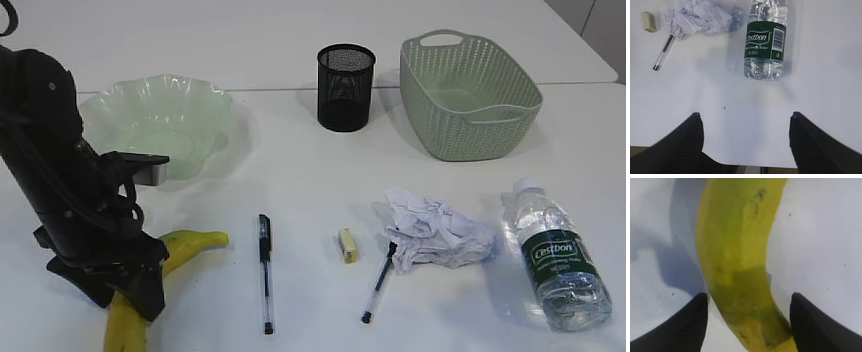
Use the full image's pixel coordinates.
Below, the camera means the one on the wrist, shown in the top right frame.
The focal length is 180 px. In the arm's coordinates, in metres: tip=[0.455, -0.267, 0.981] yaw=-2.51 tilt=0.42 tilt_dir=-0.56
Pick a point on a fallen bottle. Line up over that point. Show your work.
Fallen bottle: pixel (764, 39)
Spot straight below the gripper: (760, 90)
Gap right in the image ≈ 0.009 m
Gap up in the image ≈ 0.078 m
Image right, in the arm's axes = (cos(yaw), sin(yaw)) = (cos(-2.51), sin(-2.51)) = (-0.807, -0.590)
Image up, in the arm's axes = (-sin(yaw), cos(yaw)) = (0.590, -0.807)
Move = gap right × image right + gap up × image up = 0.009 × (-0.807, -0.590) + 0.078 × (0.590, -0.807) = (0.039, -0.068) m
New position = tip + move = (0.455, -0.267) + (0.039, -0.068) = (0.494, -0.335) m
Length of the move = √(0.039² + (-0.068)²) = 0.078 m
Lined up before moving (within 0.02 m)? 0.078 ≥ 0.02, so no
